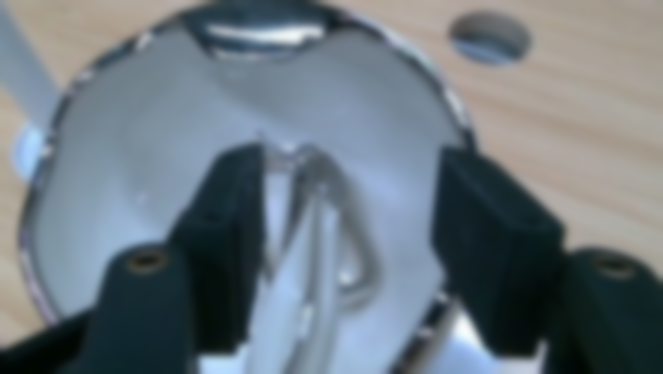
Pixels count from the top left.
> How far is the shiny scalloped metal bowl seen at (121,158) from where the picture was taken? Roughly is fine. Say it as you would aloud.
seventeen centimetres
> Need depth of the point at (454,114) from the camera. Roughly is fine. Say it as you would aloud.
thirteen centimetres
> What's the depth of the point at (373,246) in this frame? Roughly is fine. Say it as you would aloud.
eighteen centimetres
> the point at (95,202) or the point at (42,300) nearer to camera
the point at (42,300)
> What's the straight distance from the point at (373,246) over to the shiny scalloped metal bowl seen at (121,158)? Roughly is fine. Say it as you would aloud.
ten centimetres
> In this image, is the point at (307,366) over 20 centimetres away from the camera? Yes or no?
no
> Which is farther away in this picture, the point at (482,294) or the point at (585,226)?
the point at (585,226)
